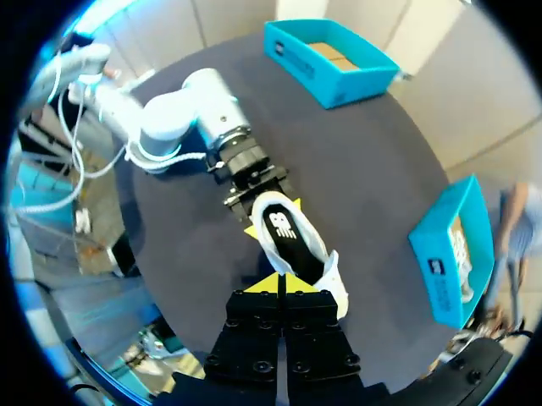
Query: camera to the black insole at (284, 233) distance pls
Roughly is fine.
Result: 13 inches
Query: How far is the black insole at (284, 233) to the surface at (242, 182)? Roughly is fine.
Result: 5 inches
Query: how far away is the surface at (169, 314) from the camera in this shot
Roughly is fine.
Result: 12 inches
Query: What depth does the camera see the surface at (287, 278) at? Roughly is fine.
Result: 4 inches
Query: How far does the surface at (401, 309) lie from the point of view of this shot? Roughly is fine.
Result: 14 inches
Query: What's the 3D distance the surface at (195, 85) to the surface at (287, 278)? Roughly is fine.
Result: 15 inches
